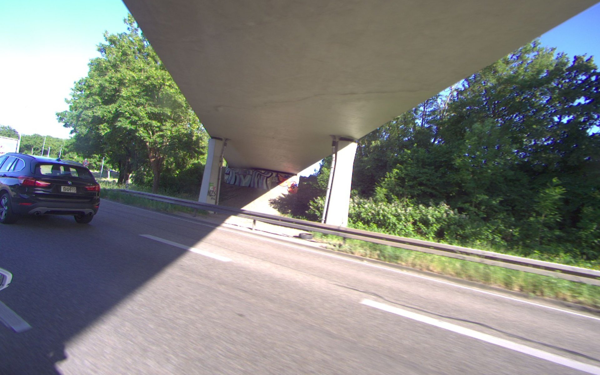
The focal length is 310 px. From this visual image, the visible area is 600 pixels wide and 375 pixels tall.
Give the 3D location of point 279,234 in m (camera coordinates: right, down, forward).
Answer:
(-0.87, 1.49, 12.34)

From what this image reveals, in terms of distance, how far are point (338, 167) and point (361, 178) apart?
11985 millimetres

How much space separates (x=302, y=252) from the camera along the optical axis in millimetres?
9135

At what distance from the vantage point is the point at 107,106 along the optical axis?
22431mm

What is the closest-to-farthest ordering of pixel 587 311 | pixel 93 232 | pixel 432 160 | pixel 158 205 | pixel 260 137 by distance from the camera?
pixel 587 311
pixel 93 232
pixel 158 205
pixel 260 137
pixel 432 160

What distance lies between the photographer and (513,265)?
7.28m

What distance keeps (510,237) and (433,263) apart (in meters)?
12.3

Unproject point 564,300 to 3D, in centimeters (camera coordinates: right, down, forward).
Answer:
(550, 211, 645)

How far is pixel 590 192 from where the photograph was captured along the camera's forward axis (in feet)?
55.5

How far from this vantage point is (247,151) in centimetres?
2420

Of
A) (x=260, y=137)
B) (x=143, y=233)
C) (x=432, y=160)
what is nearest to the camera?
(x=143, y=233)

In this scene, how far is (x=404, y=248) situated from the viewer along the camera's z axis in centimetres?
855

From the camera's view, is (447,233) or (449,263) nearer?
(449,263)

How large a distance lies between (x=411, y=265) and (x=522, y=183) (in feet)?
54.0

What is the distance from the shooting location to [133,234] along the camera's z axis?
7974mm

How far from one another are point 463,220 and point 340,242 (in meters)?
9.56

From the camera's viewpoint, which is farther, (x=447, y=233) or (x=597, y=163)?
(x=597, y=163)

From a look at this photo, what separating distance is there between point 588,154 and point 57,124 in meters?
52.0

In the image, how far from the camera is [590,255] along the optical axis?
572 inches

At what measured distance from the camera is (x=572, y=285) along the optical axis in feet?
21.8

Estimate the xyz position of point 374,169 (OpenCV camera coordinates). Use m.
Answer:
(6.47, -2.25, 27.15)

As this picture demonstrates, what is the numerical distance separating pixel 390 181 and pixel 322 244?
11.9m

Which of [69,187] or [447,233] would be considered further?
[447,233]
